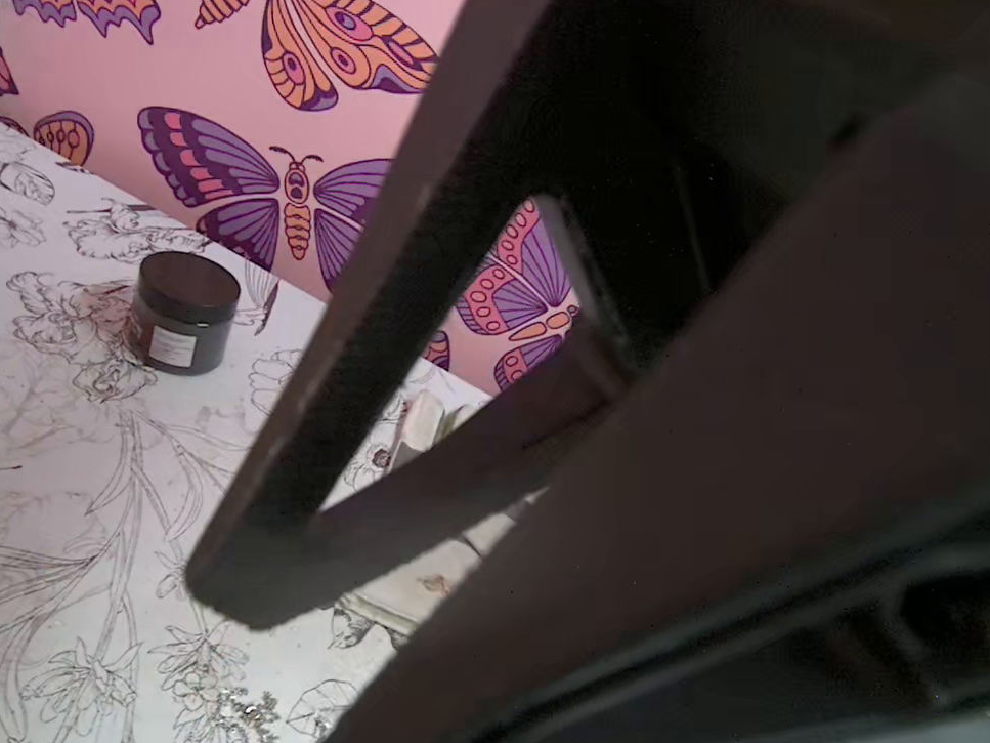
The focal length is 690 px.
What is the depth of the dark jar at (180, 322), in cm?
48.6
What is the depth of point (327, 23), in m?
0.61
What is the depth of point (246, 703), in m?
0.35
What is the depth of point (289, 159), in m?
0.67
